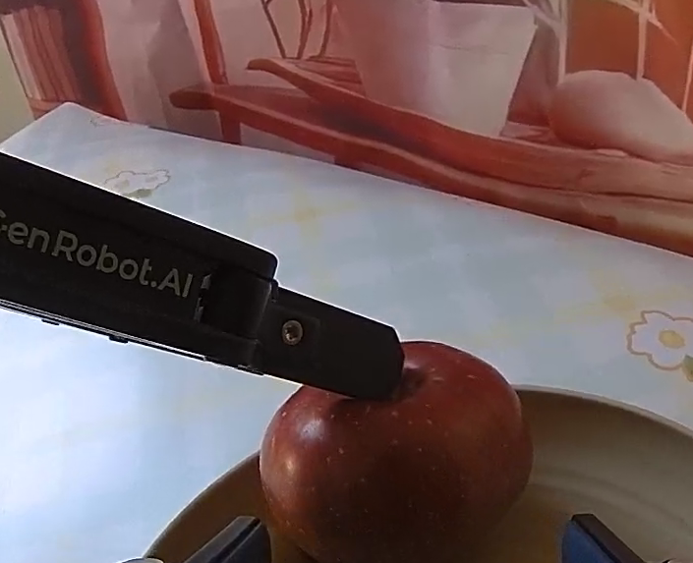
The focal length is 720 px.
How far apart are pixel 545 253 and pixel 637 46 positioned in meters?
0.133

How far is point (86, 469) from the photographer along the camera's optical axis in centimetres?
25.2

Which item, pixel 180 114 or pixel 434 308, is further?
pixel 180 114

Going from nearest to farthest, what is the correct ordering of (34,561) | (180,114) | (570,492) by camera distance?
(570,492)
(34,561)
(180,114)

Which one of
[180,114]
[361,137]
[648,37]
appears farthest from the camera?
[180,114]

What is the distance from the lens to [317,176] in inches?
15.63

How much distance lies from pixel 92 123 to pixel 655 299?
420 millimetres

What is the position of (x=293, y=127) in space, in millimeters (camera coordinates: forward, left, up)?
(550, 41, 117)

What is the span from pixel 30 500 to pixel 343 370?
0.516 ft

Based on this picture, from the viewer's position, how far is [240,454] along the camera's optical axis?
24.7 cm

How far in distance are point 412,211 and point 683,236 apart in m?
0.166

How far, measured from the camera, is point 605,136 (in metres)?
0.388

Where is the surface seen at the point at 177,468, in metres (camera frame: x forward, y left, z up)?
(0.246, 0.060, -0.064)

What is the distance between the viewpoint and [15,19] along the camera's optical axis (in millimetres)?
667

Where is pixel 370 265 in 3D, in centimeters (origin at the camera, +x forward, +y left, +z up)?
(31.9, -1.0, 0.7)

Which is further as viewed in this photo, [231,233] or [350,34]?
[350,34]

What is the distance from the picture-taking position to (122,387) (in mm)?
284

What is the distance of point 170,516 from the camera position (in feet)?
0.758

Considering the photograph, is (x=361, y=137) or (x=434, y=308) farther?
(x=361, y=137)

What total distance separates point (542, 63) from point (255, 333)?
0.315 metres

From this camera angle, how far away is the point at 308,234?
0.346 meters

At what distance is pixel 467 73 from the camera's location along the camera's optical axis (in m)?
0.418

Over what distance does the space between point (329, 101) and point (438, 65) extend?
10.6cm
